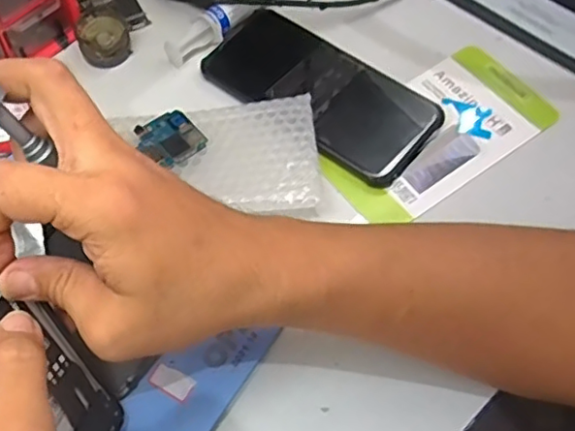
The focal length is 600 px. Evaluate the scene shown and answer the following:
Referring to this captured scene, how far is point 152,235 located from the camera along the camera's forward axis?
235mm

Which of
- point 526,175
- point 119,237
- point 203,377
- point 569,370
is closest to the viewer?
point 119,237

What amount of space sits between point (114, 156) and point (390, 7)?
0.33 metres

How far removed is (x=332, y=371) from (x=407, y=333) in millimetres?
73

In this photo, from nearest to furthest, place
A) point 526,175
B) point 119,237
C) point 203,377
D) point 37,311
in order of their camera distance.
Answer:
point 119,237, point 37,311, point 203,377, point 526,175

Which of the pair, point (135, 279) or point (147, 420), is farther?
point (147, 420)

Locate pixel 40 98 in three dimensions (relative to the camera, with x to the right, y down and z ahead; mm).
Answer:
(-105, -49, 248)

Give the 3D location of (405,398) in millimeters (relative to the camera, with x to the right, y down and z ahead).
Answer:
(66, 105, 350)

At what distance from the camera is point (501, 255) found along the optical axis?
30.6 centimetres

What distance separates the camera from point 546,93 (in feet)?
1.55

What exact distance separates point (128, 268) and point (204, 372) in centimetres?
12.6

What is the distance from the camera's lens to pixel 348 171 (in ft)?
1.39

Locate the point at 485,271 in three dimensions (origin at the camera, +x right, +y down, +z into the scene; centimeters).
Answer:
(9.1, 2.8, 29.8)

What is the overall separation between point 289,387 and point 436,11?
1.094ft

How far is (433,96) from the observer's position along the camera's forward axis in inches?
18.38

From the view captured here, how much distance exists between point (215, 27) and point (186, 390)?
0.27 meters

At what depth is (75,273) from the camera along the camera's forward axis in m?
0.26

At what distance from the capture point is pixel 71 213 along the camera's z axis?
22.9 cm

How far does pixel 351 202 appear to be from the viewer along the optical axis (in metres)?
0.42

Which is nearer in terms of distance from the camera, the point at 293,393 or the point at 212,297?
the point at 212,297

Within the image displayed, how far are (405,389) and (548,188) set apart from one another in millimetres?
179

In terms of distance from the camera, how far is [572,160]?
0.45 meters

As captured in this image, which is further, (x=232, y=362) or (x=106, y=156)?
(x=232, y=362)
